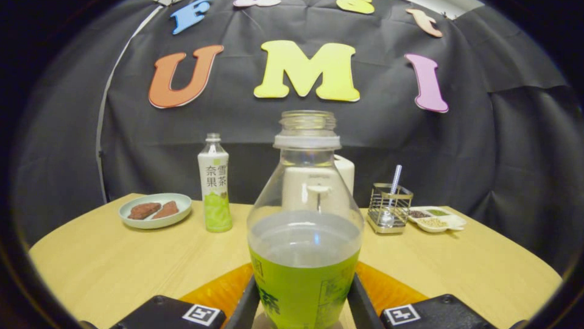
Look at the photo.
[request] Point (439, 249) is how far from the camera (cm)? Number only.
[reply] 26.4
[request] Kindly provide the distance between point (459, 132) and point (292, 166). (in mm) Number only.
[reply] 823
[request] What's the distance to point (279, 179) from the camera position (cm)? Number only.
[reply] 10.1
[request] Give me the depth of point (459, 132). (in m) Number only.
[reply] 0.559
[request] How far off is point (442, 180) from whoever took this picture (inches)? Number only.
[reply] 22.8
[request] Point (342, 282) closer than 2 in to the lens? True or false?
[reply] false
